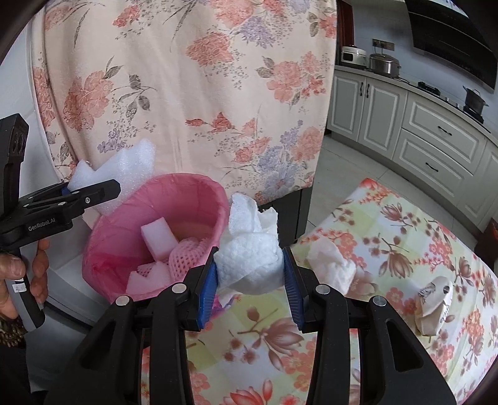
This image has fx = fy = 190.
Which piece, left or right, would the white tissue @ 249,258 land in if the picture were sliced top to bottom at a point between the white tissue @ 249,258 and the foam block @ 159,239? Right
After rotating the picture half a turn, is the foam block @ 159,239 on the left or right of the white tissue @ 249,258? Right
